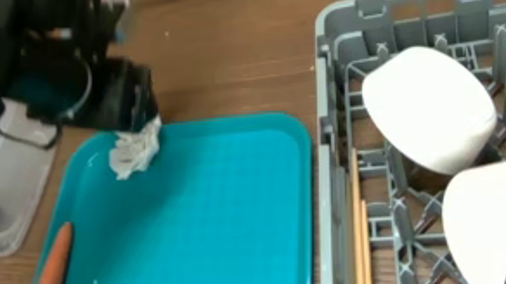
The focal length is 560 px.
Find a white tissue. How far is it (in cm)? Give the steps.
Location: (132, 153)
Opposite edges: (109, 162), (158, 140)
Apparent size = √((158 - 109)² + (162 - 140)²) = 54 px
Real size ≈ 5.9 cm
Distance = focal length · real size / apparent size = 560 · 5.9 / 54 = 61.2 cm
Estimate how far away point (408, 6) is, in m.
0.556
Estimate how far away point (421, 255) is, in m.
0.490
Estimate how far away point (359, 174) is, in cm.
54.8
